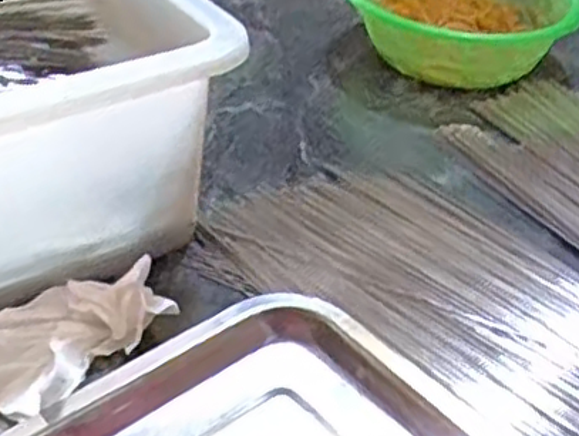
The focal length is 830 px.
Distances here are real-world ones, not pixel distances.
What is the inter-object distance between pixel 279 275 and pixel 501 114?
0.271 metres

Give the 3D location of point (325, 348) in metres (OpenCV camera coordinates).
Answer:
(0.019, 0.068, 0.435)

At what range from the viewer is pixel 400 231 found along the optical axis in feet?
1.706

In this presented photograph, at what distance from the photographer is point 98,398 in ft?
1.339

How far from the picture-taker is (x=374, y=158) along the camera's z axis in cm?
60.3

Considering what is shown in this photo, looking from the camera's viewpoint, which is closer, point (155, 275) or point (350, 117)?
point (155, 275)

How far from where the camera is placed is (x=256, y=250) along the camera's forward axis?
1.647 feet

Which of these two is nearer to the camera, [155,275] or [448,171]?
[155,275]

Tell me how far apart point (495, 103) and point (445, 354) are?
30.6cm

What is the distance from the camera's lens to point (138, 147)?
0.465 metres

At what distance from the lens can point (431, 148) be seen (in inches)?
24.07

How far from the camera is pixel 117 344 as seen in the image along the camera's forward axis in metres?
0.436

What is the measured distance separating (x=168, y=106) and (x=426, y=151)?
22.1cm

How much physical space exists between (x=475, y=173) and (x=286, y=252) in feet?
0.536

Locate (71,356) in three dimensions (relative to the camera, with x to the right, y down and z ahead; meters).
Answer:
(-0.108, 0.069, 0.422)

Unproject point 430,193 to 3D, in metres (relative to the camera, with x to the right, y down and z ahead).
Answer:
(0.096, -0.017, 0.563)

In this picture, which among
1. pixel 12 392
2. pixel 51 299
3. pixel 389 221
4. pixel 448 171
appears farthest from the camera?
pixel 448 171

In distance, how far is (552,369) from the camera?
1.393 feet

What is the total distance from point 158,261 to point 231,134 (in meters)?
0.154

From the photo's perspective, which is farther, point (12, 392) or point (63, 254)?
point (63, 254)

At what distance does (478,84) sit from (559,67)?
0.131m

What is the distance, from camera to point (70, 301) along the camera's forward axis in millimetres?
454

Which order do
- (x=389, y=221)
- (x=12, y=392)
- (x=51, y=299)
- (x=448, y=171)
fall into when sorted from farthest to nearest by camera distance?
(x=448, y=171) > (x=389, y=221) > (x=51, y=299) > (x=12, y=392)
